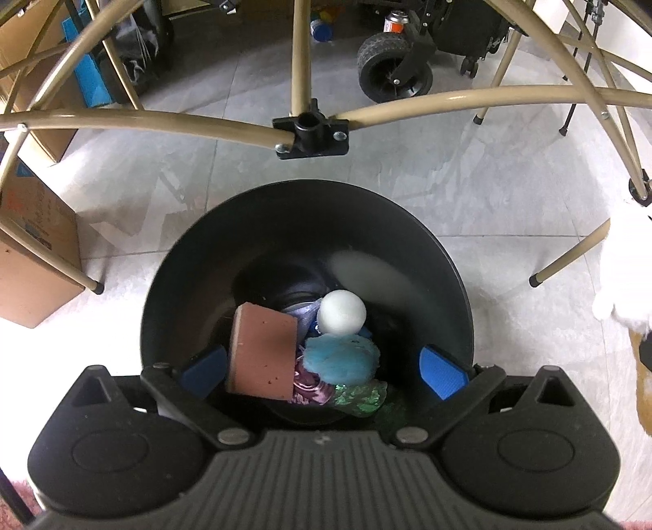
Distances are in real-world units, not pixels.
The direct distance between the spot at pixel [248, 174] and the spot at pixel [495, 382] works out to 0.564 m.
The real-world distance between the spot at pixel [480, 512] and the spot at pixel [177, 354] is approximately 0.226 m.
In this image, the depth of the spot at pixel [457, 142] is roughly 0.601 m.
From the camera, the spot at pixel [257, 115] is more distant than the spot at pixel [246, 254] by 0.352 m.
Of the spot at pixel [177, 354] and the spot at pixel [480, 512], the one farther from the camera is the spot at pixel [177, 354].
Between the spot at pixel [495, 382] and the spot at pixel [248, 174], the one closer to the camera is the spot at pixel [495, 382].
